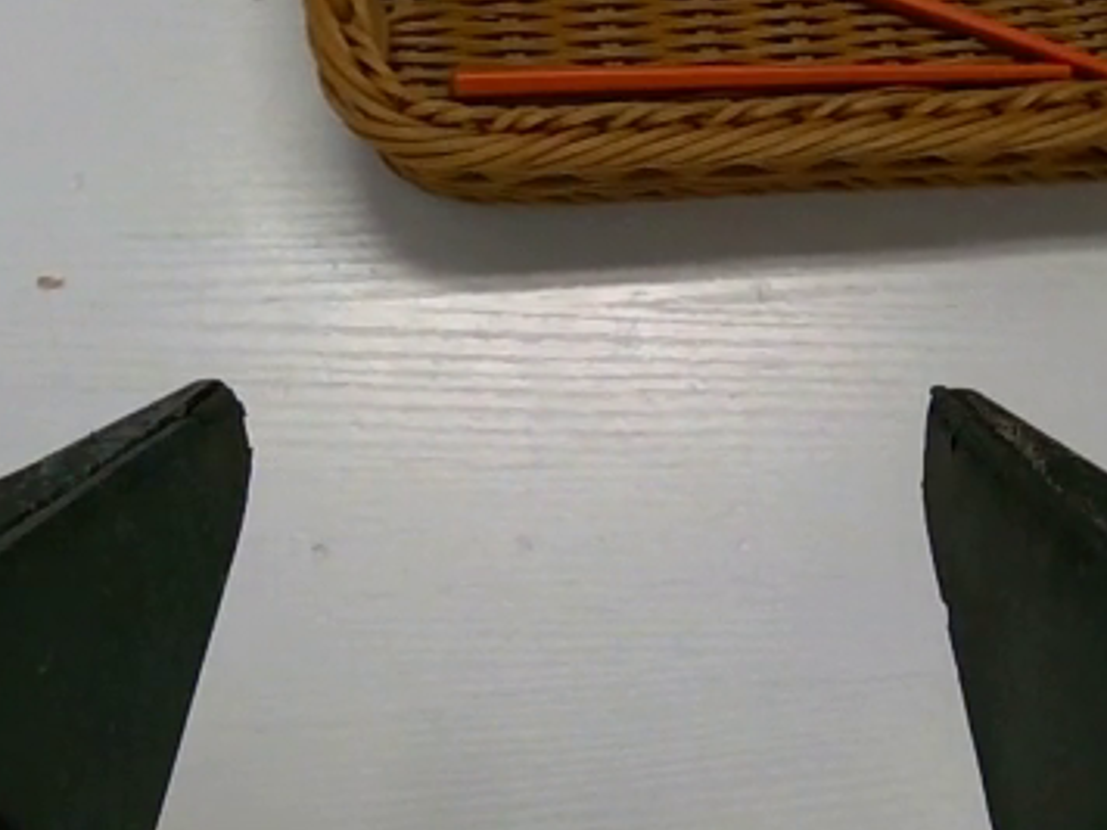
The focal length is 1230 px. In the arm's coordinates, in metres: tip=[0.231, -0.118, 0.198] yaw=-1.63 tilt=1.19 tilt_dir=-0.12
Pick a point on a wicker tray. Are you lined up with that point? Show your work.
Wicker tray: at (893, 138)
Spot straight below the gripper: (497, 542)
Gap right in the picture ≈ 0.092 m
Gap up in the picture ≈ 0.096 m
Picture right, in the arm's axes = (cos(yaw), sin(yaw)) = (cos(-1.63), sin(-1.63)) = (-0.059, -0.998)
Picture up, in the arm's axes = (-sin(yaw), cos(yaw)) = (0.998, -0.059)
Move = gap right · picture right + gap up · picture up = 0.092 · (-0.059, -0.998) + 0.096 · (0.998, -0.059) = (0.090, -0.097) m
Goal = tip + move = (0.231, -0.118) + (0.090, -0.097) = (0.321, -0.215) m
Length of the move = √(0.090² + (-0.097)²) = 0.132 m
Lined up (within 0.02 m)? 0.132 ≥ 0.02, so no
